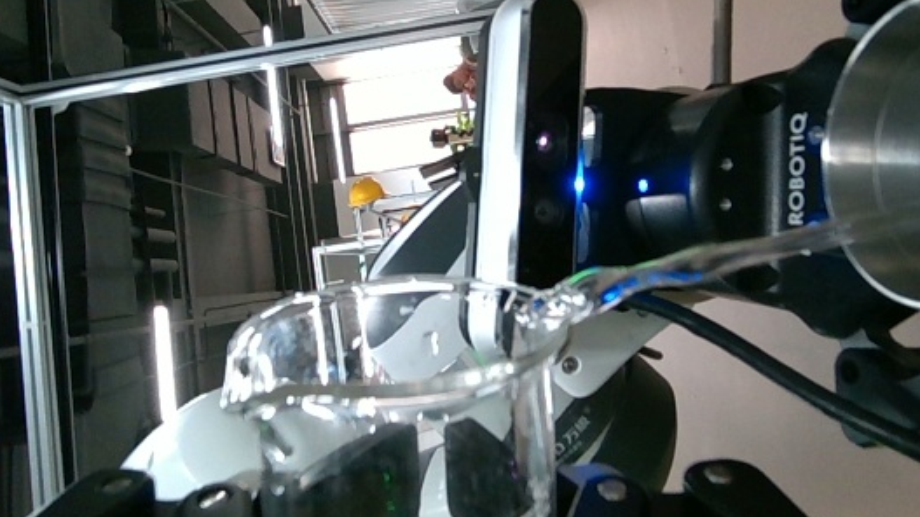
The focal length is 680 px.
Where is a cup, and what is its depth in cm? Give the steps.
Position in the image: (411, 439)
Opposite edges: (260, 436), (552, 436)
Size in pixels = 552 - 260 = 292 px
Physical size ~ 4.6 cm
Distance = focal length * physical size / size in pixels = 680 * 4.6 / 292 = 10.7 cm
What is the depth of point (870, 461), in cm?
44.8
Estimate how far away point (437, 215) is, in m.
0.293
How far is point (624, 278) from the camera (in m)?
0.206
